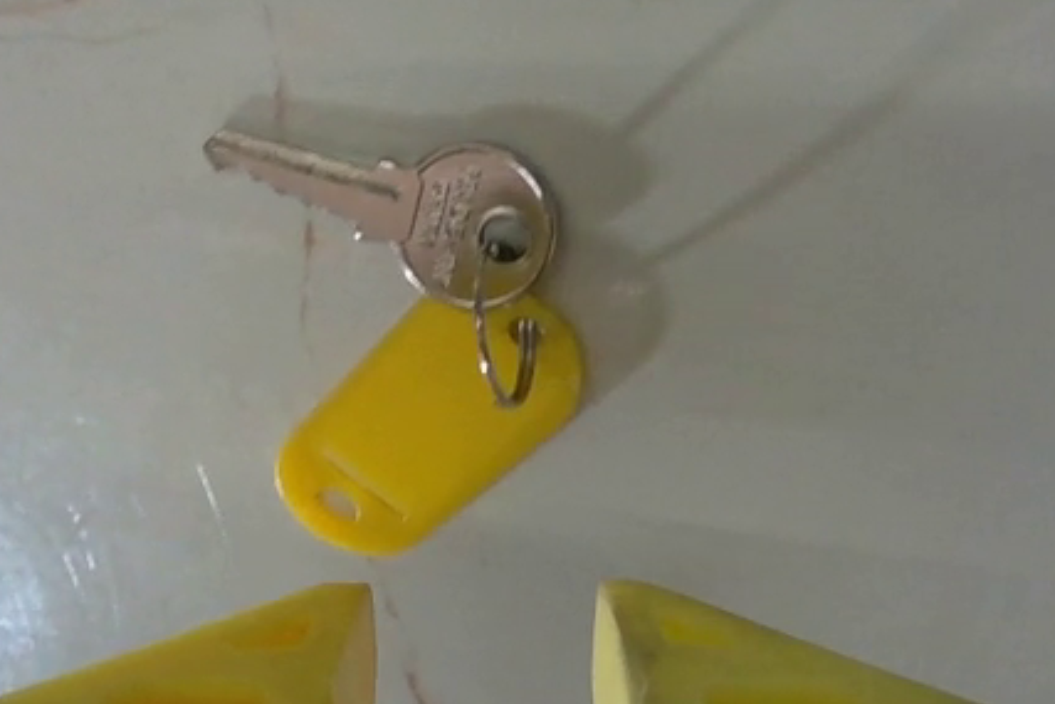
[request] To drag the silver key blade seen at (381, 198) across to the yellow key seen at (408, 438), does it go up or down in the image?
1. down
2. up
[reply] 1.
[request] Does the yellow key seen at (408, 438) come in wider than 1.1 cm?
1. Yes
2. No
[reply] 1.
